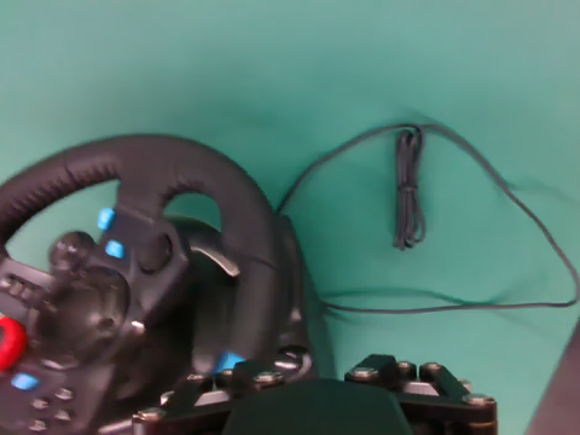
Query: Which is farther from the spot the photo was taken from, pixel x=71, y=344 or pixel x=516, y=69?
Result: pixel x=516, y=69
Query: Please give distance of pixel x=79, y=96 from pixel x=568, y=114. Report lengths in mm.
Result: 428
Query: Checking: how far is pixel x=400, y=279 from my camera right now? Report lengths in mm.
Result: 497
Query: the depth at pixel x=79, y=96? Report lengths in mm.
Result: 503
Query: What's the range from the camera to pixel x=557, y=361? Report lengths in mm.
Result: 492
